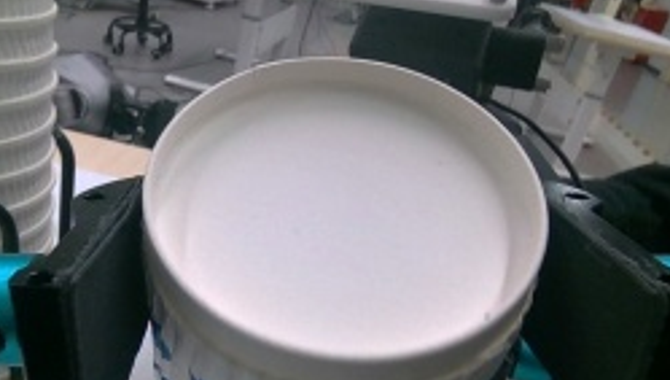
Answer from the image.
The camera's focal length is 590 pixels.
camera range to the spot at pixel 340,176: 0.093 meters
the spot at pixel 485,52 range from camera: 0.182 meters
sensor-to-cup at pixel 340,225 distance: 0.086 meters
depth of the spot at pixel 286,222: 0.086 meters
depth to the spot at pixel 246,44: 2.744 meters
